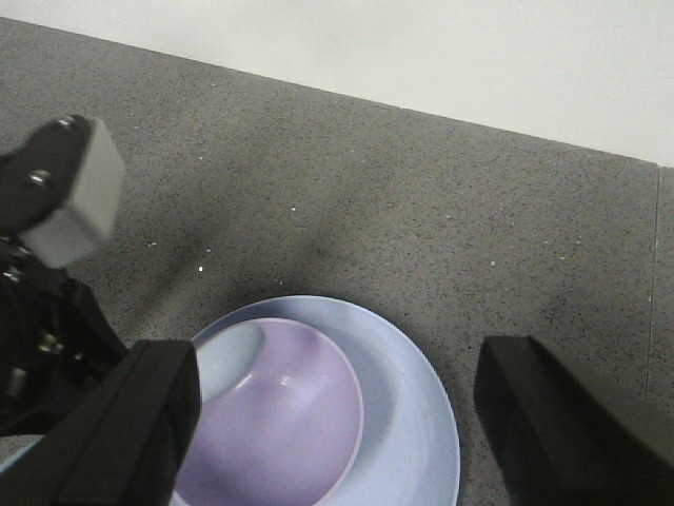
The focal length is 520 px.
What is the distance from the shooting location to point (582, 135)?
548mm

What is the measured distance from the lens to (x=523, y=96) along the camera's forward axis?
0.541 m

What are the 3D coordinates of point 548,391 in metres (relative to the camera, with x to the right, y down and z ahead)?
(0.038, 0.028, 0.095)

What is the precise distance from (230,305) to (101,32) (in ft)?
1.607

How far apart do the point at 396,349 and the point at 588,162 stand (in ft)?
1.022

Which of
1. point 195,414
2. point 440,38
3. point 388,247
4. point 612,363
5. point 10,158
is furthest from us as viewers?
point 440,38

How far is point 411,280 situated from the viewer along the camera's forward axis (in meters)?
0.466

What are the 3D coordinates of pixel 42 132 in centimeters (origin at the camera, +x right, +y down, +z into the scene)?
(-10.5, -3.7, 18.8)

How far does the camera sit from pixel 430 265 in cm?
47.6

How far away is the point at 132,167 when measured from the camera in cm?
56.7

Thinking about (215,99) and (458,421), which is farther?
(215,99)

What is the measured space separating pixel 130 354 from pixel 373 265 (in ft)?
1.248

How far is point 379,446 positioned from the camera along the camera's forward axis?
0.371 meters

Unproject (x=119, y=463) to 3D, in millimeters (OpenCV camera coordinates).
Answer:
(-32, 34, 78)

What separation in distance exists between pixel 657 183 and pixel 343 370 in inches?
15.39

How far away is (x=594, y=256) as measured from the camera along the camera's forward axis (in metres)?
0.478

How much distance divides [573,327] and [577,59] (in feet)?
0.813

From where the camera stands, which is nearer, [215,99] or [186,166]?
[186,166]

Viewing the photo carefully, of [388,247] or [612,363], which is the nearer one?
[612,363]

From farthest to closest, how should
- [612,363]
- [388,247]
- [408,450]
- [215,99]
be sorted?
[215,99]
[388,247]
[612,363]
[408,450]

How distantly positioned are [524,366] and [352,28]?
523 mm

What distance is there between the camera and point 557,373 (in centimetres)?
9.7

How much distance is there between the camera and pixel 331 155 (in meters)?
0.570
